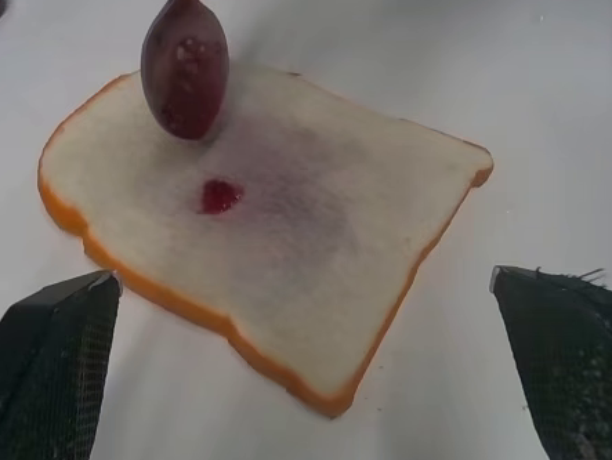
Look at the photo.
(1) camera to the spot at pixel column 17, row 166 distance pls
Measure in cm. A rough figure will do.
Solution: 20
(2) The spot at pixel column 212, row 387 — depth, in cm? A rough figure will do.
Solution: 15
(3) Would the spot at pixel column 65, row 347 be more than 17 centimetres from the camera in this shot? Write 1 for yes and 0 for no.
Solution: 0
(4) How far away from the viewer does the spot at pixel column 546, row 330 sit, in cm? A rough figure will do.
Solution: 9
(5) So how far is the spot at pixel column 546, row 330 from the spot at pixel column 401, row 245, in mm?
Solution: 85
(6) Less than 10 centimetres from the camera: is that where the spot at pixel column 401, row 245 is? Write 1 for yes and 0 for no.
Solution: 0
